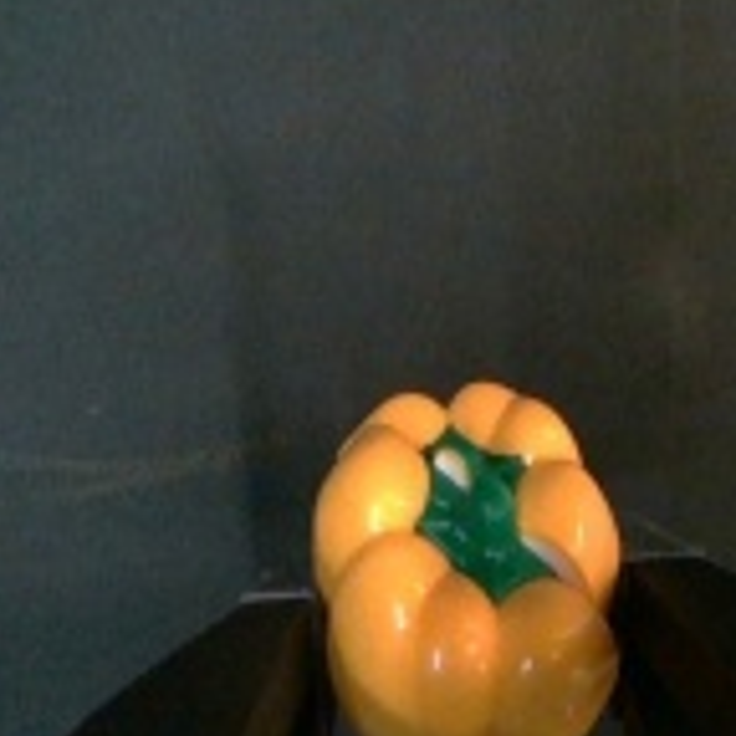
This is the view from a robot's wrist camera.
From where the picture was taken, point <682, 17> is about 0.193 metres away.
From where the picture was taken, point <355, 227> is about 0.191 metres away.
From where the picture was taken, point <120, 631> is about 0.198 metres away.
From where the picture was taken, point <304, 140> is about 0.187 metres away.
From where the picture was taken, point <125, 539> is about 0.195 metres away.
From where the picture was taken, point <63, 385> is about 0.189 metres away.
